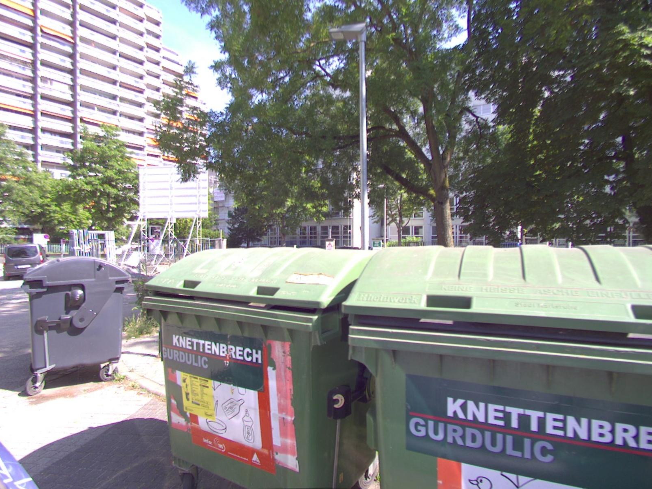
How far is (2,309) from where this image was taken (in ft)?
34.7

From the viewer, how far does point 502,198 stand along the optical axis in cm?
1442

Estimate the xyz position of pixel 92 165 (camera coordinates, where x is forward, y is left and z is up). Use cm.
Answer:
(3352, 1963, 645)

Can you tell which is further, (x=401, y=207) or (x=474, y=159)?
(x=401, y=207)

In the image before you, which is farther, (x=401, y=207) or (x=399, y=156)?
(x=401, y=207)

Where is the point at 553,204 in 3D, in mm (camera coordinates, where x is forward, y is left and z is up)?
(14036, -7707, 1307)

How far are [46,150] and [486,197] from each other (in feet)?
253

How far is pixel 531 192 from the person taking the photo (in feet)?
47.9

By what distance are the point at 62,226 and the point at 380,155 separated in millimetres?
50179

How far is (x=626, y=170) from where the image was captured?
1395 centimetres

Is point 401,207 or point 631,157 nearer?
point 631,157

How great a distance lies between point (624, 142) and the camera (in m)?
14.6

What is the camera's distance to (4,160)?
3498 centimetres

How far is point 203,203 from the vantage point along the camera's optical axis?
27.0 m

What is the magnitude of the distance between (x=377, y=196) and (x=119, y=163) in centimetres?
2288

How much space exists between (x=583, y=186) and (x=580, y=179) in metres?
0.31

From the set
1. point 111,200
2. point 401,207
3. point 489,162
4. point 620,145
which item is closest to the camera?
point 620,145

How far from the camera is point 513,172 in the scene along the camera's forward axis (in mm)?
15702

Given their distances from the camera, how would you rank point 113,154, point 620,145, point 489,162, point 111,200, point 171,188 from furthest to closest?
point 111,200 > point 113,154 > point 171,188 > point 489,162 > point 620,145

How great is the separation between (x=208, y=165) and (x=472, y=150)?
12.9 m

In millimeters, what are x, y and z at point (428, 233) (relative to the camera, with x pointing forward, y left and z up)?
(1670, -415, 44)

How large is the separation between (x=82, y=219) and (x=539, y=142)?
181 ft

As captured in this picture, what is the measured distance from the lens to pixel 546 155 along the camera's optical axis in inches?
608
